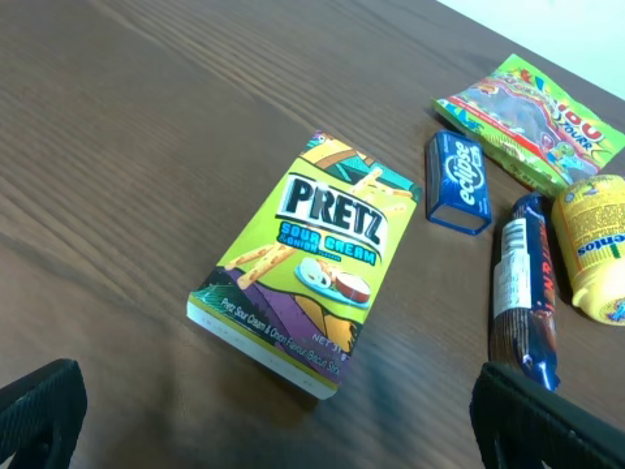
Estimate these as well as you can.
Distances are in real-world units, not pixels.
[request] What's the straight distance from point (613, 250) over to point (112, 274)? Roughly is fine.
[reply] 29 cm.
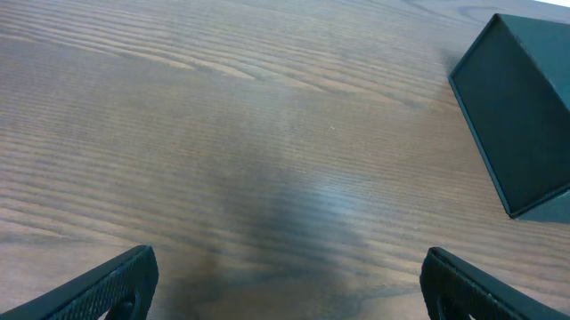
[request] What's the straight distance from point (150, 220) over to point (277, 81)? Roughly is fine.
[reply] 18 cm.
